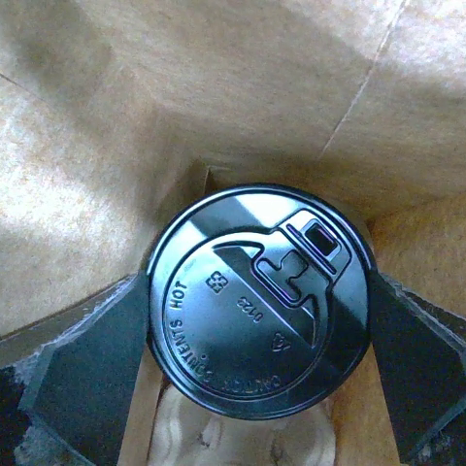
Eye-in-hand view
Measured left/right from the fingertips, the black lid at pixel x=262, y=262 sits 0.2 cm to the right.
